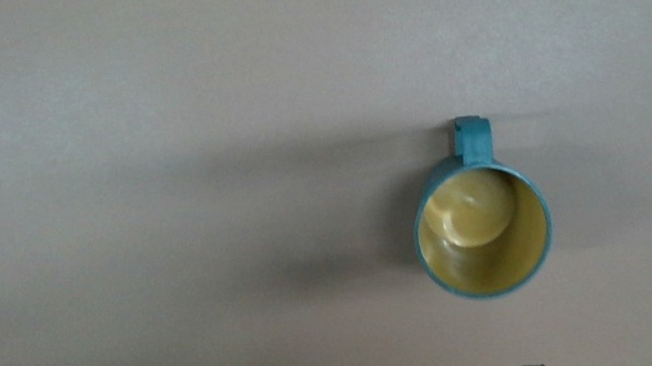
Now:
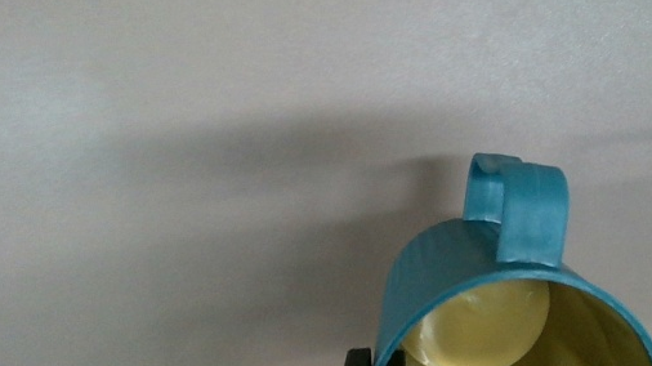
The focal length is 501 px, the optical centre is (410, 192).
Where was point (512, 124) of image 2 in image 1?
[475, 112]
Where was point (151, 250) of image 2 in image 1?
[223, 206]
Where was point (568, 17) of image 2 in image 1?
[512, 38]
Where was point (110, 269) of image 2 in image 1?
[194, 220]
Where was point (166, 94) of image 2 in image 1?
[235, 96]
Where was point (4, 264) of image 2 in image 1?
[121, 217]
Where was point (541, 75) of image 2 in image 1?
[494, 78]
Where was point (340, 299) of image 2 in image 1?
[357, 239]
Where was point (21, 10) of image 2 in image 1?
[138, 41]
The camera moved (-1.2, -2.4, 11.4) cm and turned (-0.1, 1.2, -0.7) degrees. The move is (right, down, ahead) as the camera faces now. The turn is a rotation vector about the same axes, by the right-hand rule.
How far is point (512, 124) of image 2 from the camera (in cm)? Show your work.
In image 1: (475, 112)
Lens distortion: small
Without the rotation = (475, 112) rotated by (0.1, -1.2, 0.7) degrees = (465, 112)
Parallax in x = 465 - 512 = -47 px
Pixels from centre = 465 - 410 = 55 px
Depth = (focal length · move right - pixels from centre · move ahead) / parallax = (501 · (-1.2) - 55 · 11.4) / (-47) = (-601.2 - 627) / (-47) = -1228.2 / (-47) = 26.1 cm
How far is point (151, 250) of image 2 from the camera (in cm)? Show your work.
In image 1: (223, 206)
Lens distortion: small
Without the rotation = (223, 206) rotated by (0.1, -1.2, 0.7) degrees = (211, 203)
Parallax in x = 211 - 151 = 60 px
Pixels from centre = 211 - 410 = -199 px
Depth = (focal length · move right - pixels from centre · move ahead) / parallax = (501 · (-1.2) - (-199) · 11.4) / 60 = (-601.2 - (-2268.6)) / 60 = 1667.4 / 60 = 27.8 cm
